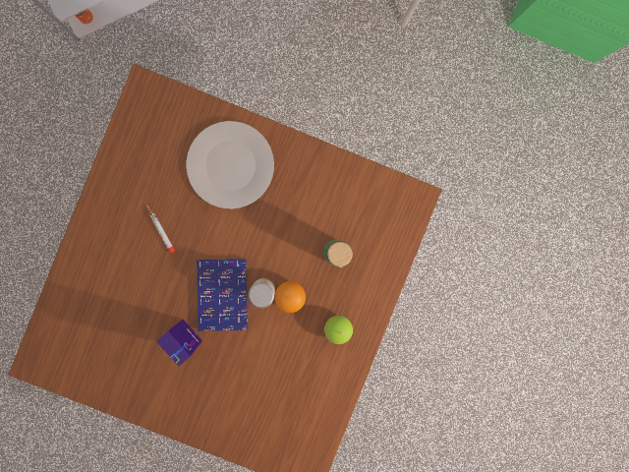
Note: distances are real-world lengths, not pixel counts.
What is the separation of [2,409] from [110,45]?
5.441 feet

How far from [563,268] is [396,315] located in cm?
77.7

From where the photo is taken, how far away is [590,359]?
2.294 meters

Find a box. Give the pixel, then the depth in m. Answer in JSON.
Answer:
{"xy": [180, 342], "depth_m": 1.221}

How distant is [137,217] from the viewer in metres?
1.374

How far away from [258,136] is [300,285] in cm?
42.5

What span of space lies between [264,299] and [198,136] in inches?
19.09

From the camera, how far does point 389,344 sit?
2.243 m

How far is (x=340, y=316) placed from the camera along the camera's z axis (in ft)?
4.484

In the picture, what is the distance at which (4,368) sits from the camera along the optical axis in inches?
84.67

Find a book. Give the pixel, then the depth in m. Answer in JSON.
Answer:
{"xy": [221, 295], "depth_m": 1.371}

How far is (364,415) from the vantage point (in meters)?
2.239

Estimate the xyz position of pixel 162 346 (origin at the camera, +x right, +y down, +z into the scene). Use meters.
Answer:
(-0.368, 0.268, 1.205)

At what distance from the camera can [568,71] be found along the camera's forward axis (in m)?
2.281

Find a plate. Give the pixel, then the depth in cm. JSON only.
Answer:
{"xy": [230, 164], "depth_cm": 138.4}

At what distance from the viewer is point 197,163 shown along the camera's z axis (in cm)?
137.2

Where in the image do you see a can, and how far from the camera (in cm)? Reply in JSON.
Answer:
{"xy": [261, 293], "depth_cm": 127.3}

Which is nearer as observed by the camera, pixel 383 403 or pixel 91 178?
pixel 91 178

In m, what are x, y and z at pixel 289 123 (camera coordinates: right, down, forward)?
(-0.111, -0.496, 2.214)

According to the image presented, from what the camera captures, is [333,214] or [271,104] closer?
[333,214]
